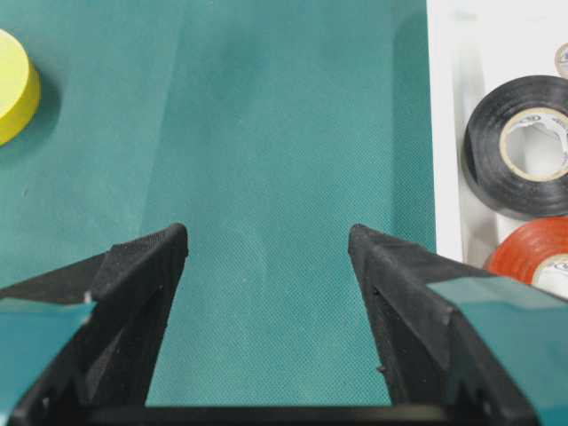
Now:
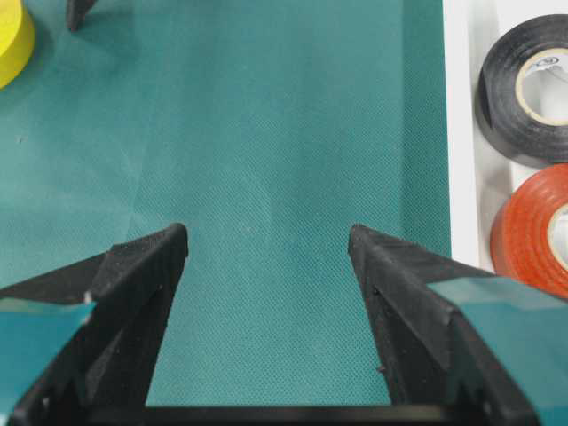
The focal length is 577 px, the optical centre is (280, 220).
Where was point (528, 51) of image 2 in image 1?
[511, 110]
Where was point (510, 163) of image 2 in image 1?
[496, 216]
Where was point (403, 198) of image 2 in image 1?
hidden
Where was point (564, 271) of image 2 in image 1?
hidden
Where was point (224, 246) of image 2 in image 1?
[220, 295]
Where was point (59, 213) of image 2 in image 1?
[61, 262]
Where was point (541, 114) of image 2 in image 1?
[525, 171]
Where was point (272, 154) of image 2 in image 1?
[267, 206]
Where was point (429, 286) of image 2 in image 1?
on the gripper
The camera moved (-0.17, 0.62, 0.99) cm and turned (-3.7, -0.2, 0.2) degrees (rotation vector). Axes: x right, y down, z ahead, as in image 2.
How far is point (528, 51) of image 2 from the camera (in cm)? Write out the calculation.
Match in image 1: (511, 110)
Lens distortion: small
With the camera's turn undone = (511, 110) rotated by (3.7, 0.2, -0.2) degrees = (516, 70)
Parallax in y = 70 - 51 = 19 px
Pixels from centre = 70 - 220 = -150 px
Depth = (focal length * move down - pixels from centre * move ahead) / parallax = (577 * 0.62 - (-150) * 0.99) / 19 = (357.74 - (-148.5)) / 19 = 506.24 / 19 = 26.6 cm
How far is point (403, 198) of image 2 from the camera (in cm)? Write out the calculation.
Match in image 1: hidden, so can't triangulate
Estimated depth: about 27.8 cm
